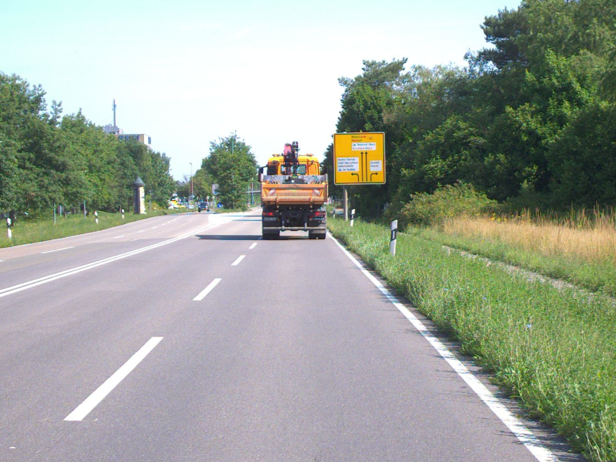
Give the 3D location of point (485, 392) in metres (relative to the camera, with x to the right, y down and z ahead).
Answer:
(1.41, 1.27, 11.48)

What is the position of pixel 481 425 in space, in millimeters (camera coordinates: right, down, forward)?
(1172, 1306, 9783)

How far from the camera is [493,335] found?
528 inches

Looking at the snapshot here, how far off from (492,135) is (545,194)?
1112 centimetres

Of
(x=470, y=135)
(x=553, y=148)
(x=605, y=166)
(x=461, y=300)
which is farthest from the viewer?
(x=470, y=135)

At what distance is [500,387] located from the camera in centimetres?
1181

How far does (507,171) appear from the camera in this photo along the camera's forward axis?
73828mm

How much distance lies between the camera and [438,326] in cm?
1728

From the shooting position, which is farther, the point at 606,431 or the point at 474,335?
the point at 474,335

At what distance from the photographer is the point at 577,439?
9.08 m

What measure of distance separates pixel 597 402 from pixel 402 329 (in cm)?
798

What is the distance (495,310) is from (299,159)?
45.3 meters

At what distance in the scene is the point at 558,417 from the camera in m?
9.78

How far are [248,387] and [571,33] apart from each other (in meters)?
69.0

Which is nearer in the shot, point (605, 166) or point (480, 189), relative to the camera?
point (605, 166)

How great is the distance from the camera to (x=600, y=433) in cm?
842

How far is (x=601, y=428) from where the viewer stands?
27.5ft

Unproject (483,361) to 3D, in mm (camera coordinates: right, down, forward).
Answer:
(1648, 1216, 13583)

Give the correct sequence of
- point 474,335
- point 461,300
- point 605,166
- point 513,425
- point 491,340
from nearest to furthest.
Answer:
point 513,425, point 491,340, point 474,335, point 461,300, point 605,166

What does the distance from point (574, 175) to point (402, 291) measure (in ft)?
144

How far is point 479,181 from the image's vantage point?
243 feet

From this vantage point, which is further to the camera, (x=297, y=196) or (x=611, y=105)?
(x=611, y=105)

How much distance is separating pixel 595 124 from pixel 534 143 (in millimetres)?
7674
